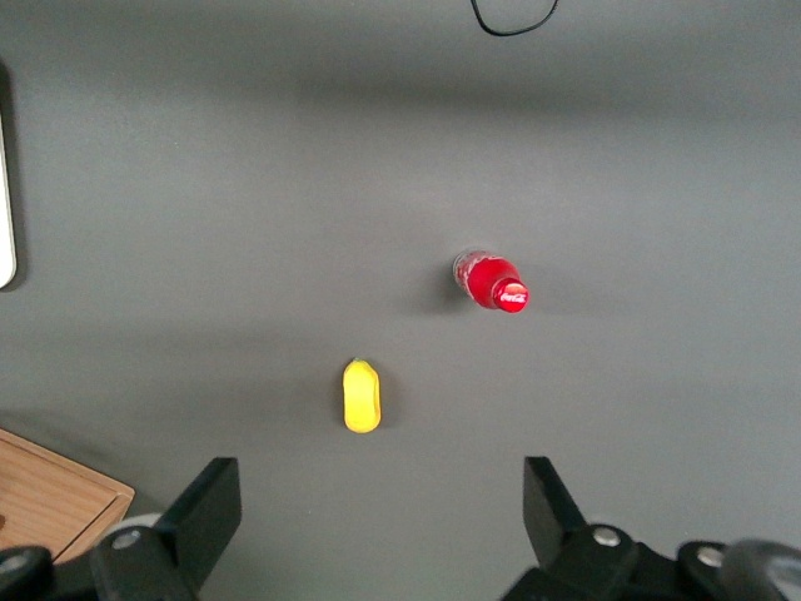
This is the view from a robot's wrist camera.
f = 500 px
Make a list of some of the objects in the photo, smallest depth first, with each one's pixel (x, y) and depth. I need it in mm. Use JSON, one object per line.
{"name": "red soda bottle", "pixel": [491, 279], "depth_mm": 460}
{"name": "yellow block", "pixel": [361, 382], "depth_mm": 567}

